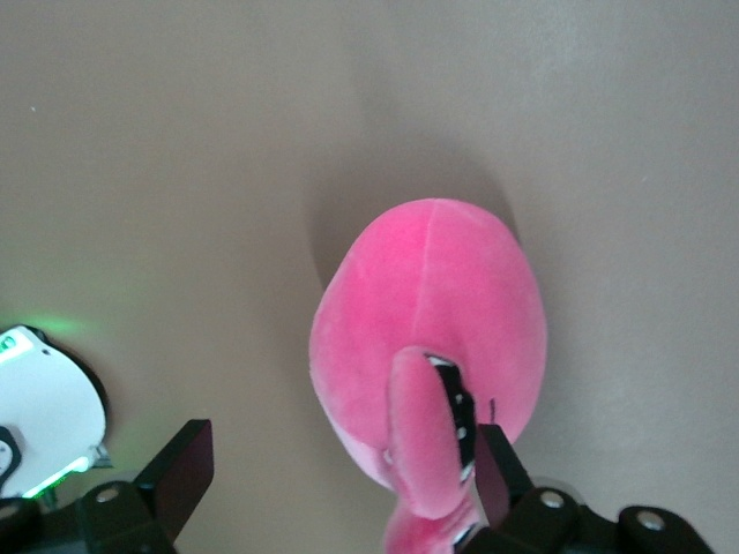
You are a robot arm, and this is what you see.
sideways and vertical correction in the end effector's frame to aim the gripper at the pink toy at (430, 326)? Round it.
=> right by 4cm and up by 4cm
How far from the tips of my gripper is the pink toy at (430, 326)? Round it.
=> 8cm
